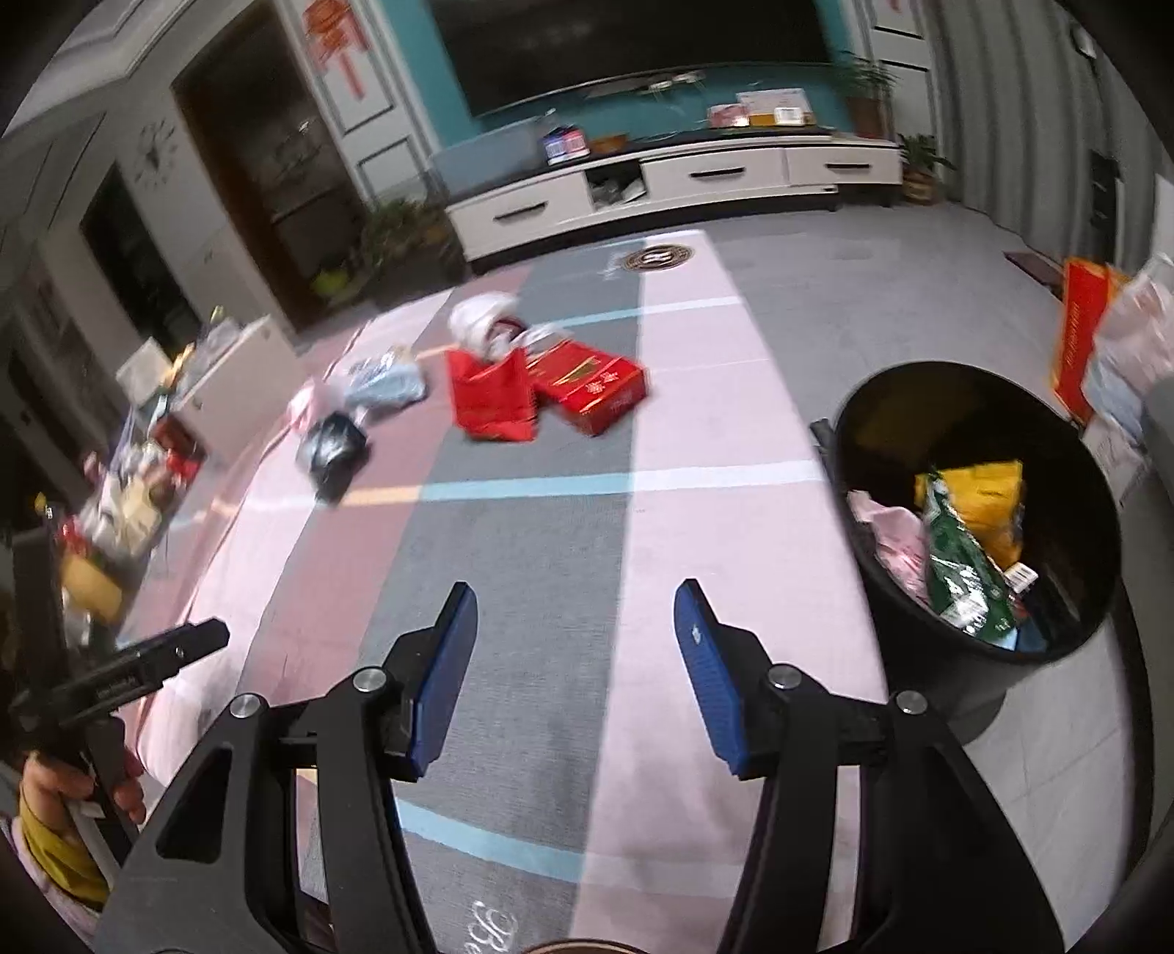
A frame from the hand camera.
Query: What's the grasp width for the red paper bag at (489, 397)? No need to be exact. Answer in a sentence.
Result: The physical width of the red paper bag at (489, 397) comes out to 65mm.
Query: Is the white TV cabinet at (661, 188) nearer the camera than the red paper bag at (489, 397), or is it the reverse? Answer in a sentence.
Result: Checking the white TV cabinet at (661, 188) against the red paper bag at (489, 397), the one with less depth is the red paper bag.
